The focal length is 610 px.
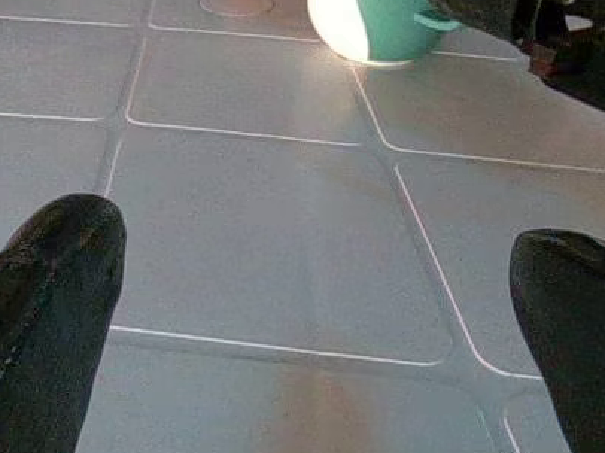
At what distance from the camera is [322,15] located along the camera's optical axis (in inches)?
11.96

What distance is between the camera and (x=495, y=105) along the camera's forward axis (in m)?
0.28

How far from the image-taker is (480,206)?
21.7cm

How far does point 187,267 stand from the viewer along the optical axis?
18.0 centimetres

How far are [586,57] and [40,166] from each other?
0.19 metres

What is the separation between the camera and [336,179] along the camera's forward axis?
223mm

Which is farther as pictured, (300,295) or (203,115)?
(203,115)

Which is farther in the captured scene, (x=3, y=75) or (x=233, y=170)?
(x=3, y=75)

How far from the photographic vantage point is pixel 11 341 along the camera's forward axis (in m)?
0.06

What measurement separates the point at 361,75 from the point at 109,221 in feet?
0.73

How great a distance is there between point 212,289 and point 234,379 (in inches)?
1.25

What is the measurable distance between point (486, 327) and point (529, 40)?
0.10 meters

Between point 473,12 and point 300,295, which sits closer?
point 300,295

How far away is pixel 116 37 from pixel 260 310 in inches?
8.10

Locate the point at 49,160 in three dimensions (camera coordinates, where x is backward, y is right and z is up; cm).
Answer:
(-21.9, -9.4, 2.5)

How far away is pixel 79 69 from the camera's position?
279 mm

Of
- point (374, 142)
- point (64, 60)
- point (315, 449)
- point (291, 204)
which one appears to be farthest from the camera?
point (64, 60)

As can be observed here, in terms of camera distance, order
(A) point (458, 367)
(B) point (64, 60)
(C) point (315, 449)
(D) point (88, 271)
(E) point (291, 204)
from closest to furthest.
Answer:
(D) point (88, 271)
(C) point (315, 449)
(A) point (458, 367)
(E) point (291, 204)
(B) point (64, 60)

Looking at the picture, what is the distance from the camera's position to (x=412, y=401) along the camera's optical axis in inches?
5.92

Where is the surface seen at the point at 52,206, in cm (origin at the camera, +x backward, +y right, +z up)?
(-9.0, -3.8, 0.3)

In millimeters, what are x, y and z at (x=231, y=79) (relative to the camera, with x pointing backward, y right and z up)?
(-282, -34, 70)

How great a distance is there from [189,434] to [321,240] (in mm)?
78

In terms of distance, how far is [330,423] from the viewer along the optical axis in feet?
0.47
